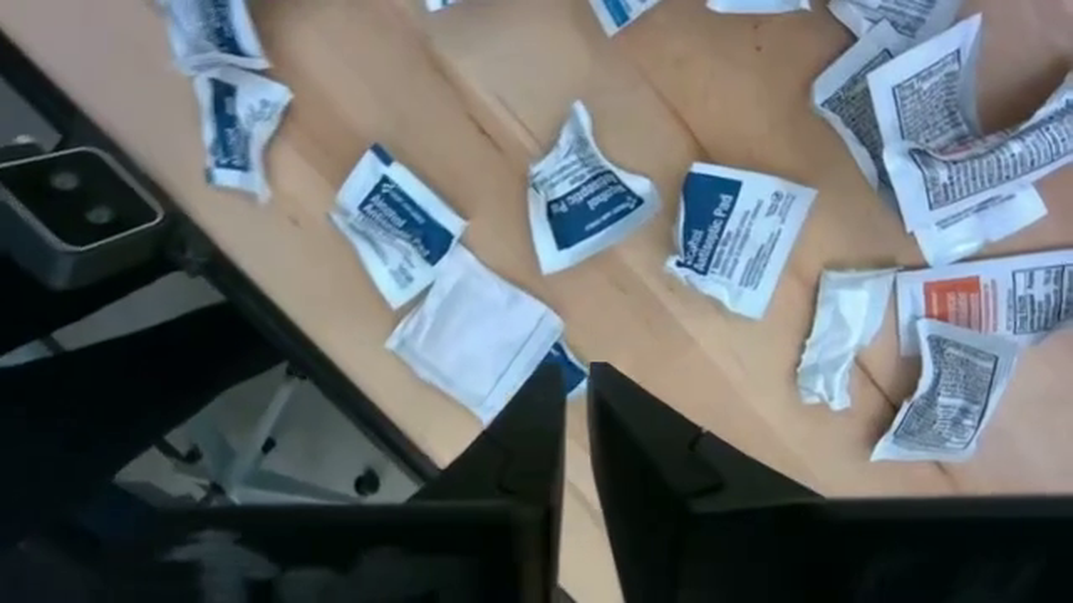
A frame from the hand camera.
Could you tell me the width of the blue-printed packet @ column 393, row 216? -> 48 mm
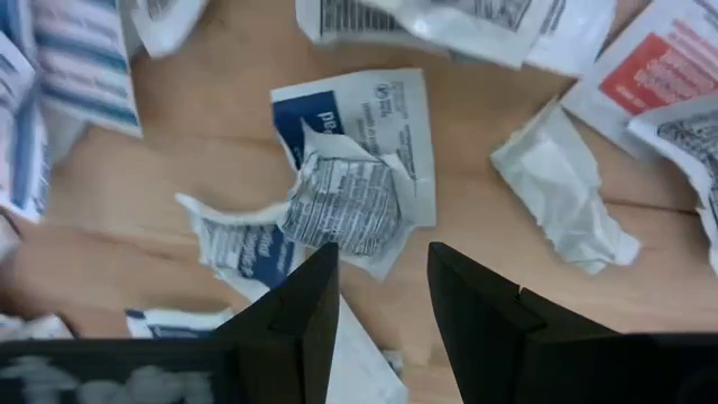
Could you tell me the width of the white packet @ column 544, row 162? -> 19 mm
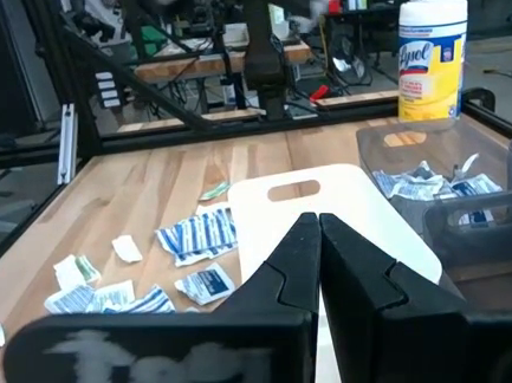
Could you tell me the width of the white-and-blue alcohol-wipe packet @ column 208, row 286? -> 43 mm
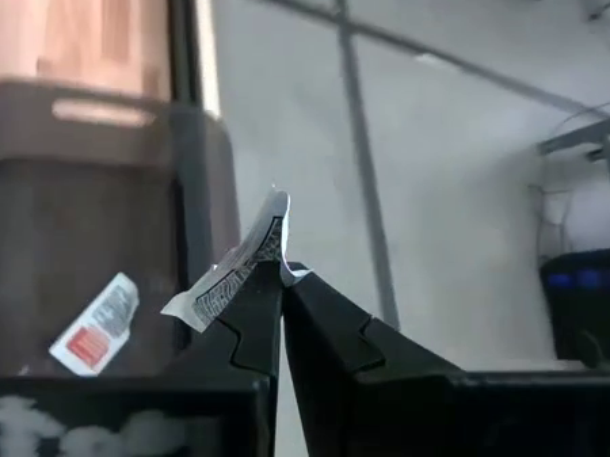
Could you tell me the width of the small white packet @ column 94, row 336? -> 33 mm
